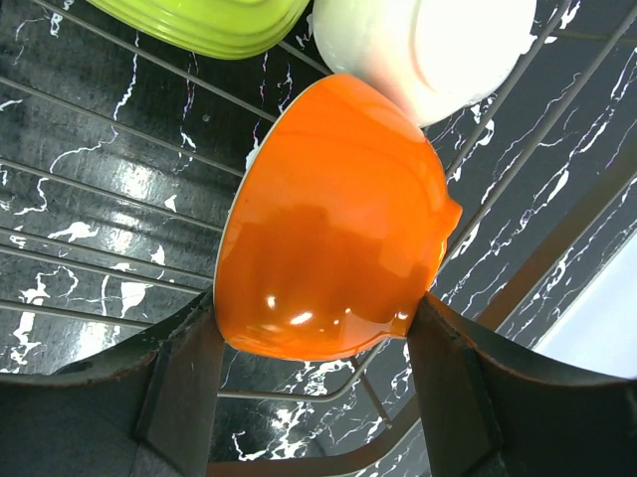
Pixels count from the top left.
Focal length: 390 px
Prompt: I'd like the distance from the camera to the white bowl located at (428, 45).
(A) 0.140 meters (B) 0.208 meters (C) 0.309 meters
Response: A

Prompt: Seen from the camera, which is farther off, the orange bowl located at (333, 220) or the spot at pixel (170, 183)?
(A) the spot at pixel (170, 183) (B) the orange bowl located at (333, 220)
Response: A

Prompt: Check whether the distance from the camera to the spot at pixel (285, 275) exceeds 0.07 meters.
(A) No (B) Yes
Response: B

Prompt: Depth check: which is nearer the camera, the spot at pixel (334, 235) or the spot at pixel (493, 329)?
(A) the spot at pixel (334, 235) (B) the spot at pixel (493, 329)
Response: A

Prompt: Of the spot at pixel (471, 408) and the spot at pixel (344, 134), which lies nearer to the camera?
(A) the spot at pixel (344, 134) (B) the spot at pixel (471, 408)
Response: B

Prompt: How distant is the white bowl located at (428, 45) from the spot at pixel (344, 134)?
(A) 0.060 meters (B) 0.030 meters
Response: A

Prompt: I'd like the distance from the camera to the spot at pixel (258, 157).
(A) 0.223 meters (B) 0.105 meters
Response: B

